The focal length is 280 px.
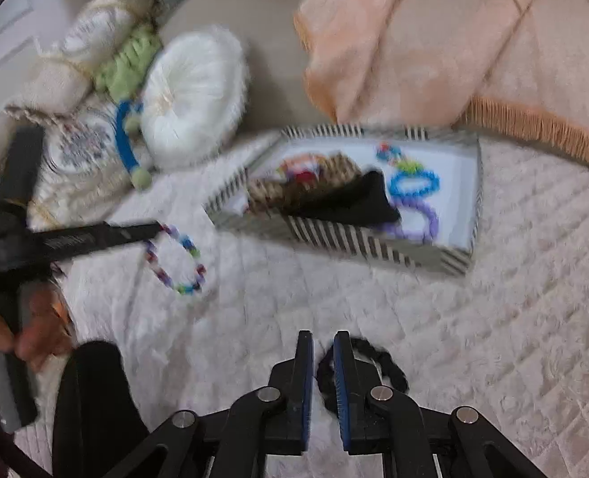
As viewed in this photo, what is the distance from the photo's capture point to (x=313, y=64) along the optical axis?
0.433 m

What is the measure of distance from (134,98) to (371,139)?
2.561 feet

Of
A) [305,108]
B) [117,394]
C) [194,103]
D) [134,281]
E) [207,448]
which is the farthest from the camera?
[305,108]

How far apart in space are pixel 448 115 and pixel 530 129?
0.464 feet

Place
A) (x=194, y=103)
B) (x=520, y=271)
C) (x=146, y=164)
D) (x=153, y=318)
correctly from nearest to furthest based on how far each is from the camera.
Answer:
(x=520, y=271) < (x=153, y=318) < (x=194, y=103) < (x=146, y=164)

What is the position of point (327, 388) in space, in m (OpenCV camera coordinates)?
(0.023, 0.107, 0.177)

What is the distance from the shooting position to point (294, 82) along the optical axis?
1.823 ft

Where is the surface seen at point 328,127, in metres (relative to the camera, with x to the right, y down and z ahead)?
(0.053, -0.188, 0.435)

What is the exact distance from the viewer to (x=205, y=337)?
0.249m

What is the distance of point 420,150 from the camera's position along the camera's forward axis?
14.44 inches

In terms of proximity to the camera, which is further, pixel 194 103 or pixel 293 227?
pixel 194 103

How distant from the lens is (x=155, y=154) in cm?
64.9

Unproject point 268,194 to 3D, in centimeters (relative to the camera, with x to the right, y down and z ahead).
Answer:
(-3.1, -5.3, 32.4)

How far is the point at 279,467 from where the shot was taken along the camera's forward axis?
0.143m

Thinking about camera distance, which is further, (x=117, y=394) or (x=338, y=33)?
(x=338, y=33)

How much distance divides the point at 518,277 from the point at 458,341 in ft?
0.301

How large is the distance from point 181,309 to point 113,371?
0.127m

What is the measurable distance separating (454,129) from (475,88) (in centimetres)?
9.2

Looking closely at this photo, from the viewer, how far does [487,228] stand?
237 mm

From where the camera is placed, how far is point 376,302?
22.2cm

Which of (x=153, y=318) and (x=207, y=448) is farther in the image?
(x=153, y=318)

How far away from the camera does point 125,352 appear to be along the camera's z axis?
274 millimetres
